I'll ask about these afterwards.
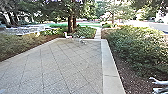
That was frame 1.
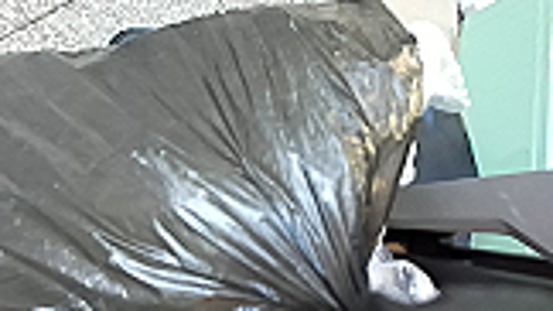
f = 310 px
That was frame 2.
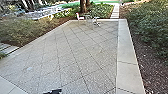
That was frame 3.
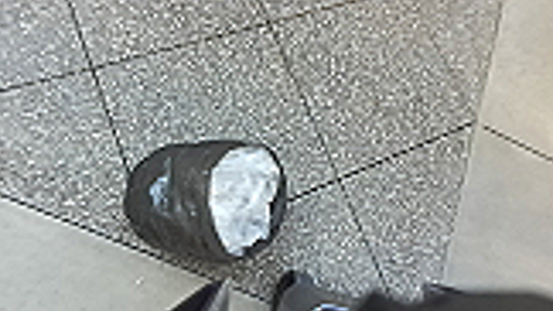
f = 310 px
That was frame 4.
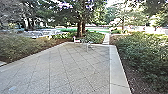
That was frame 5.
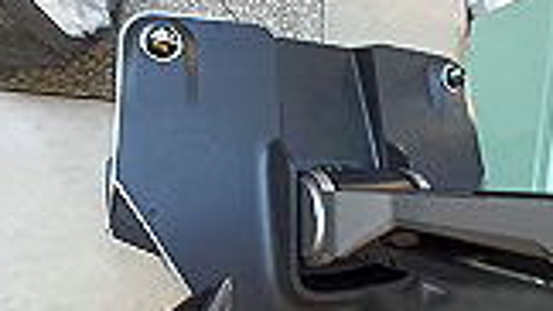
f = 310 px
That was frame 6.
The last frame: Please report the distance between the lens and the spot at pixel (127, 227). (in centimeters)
about 40.3 cm
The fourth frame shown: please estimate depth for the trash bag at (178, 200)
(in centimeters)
about 63.2 cm
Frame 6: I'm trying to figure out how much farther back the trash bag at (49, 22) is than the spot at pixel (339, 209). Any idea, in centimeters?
about 9.4 cm
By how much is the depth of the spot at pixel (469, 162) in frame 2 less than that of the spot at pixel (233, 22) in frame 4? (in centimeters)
40.3 cm
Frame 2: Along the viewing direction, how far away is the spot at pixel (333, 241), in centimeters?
about 12.0 cm
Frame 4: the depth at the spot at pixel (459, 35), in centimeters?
about 120.0 cm
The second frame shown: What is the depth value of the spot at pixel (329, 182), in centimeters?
about 12.6 cm
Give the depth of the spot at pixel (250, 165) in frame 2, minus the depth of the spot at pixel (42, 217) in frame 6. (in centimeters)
-47.3 cm
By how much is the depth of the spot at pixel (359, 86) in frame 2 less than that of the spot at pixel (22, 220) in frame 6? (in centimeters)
43.1 cm
